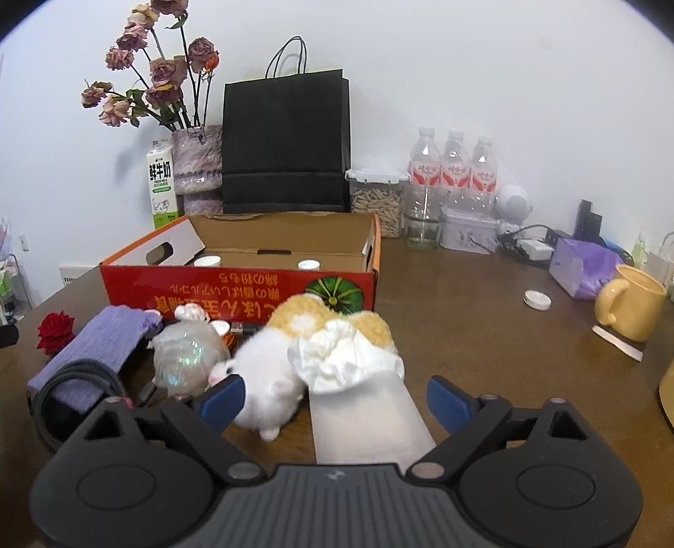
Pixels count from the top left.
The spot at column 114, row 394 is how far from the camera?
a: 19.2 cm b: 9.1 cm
a: 19.2 cm
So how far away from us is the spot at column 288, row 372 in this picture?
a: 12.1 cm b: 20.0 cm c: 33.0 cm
b: 20.0 cm
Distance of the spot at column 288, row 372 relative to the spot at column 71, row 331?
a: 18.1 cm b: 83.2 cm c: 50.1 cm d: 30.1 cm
d: 30.1 cm
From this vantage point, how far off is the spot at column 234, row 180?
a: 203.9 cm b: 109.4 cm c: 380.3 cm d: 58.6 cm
d: 58.6 cm
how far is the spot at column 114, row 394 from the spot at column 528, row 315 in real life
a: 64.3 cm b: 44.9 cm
b: 44.9 cm
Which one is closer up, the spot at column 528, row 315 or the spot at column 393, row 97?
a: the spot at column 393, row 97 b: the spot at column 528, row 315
b: the spot at column 528, row 315
